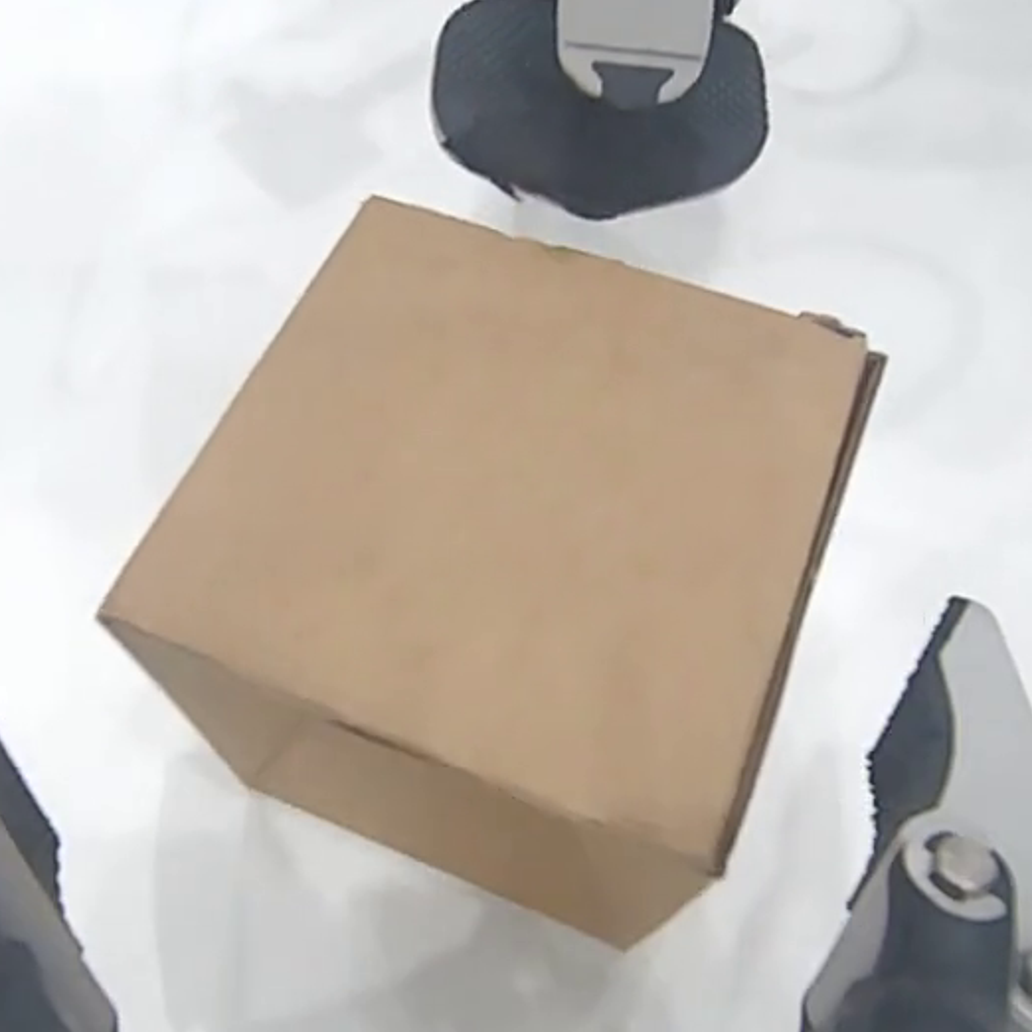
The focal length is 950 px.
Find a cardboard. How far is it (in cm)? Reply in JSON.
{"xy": [473, 586], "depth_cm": 11.4}
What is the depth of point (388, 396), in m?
0.129
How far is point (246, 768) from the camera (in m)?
0.168
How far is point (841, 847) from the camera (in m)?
0.178
